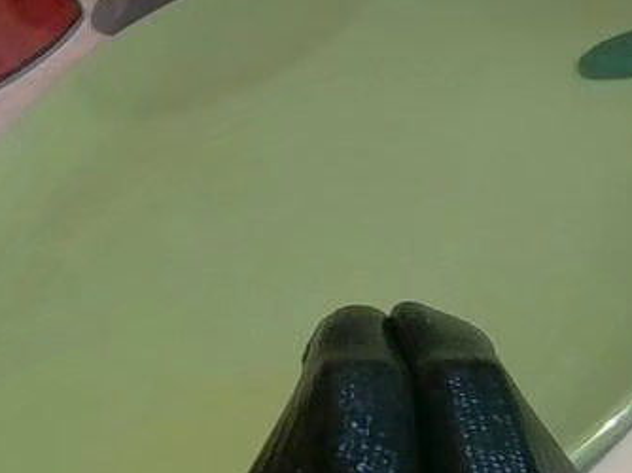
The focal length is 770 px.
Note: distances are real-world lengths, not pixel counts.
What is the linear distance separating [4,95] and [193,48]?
129 mm

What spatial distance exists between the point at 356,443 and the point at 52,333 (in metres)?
0.131

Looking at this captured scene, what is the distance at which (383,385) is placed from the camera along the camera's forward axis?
7.1cm

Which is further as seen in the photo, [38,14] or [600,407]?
[38,14]

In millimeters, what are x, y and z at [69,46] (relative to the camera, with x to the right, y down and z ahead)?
(-116, -89, 359)

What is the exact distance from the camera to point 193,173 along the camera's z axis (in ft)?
0.689

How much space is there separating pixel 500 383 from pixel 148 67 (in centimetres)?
21.5

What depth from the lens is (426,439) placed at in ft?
0.219

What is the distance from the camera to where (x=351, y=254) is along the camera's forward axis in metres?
0.158

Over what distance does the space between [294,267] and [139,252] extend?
5.0 centimetres

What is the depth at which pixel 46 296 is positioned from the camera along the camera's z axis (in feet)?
0.627

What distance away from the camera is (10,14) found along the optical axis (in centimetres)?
34.4

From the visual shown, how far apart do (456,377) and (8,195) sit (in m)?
0.196

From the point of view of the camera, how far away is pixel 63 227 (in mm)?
214

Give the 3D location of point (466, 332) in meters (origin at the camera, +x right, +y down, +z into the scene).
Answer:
(0.018, 0.011, 0.090)

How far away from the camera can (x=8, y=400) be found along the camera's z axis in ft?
0.539

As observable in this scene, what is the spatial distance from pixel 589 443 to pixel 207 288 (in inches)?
3.65

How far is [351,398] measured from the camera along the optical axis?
0.069 meters

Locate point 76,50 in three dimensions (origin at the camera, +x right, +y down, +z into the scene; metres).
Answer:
(-0.110, -0.085, 0.350)
